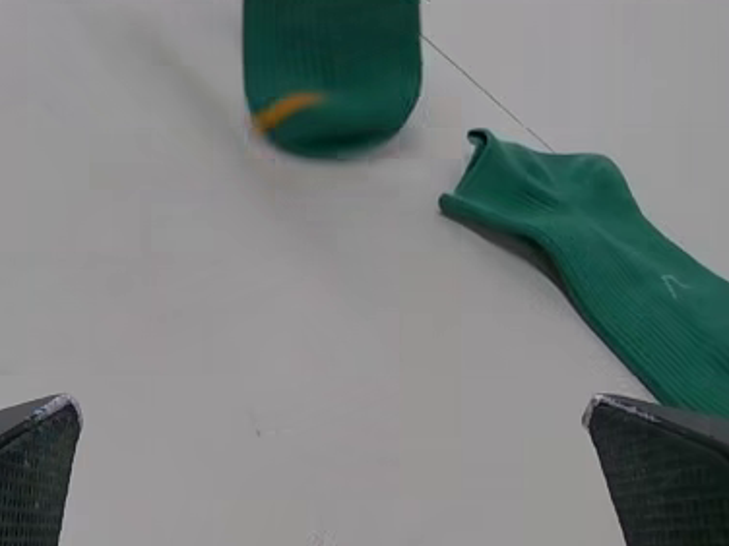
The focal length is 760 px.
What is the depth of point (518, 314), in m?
0.311
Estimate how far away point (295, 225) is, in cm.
32.8
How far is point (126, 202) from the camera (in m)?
0.322
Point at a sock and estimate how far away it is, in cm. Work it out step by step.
Location: (334, 4)
Edge pixels: (245, 18), (417, 18)
Size in the image = 417 - 245 = 172 px
True size: about 8.2 cm
Distance = focal length * true size / size in the image = 760 * 8.2 / 172 = 36.2 cm
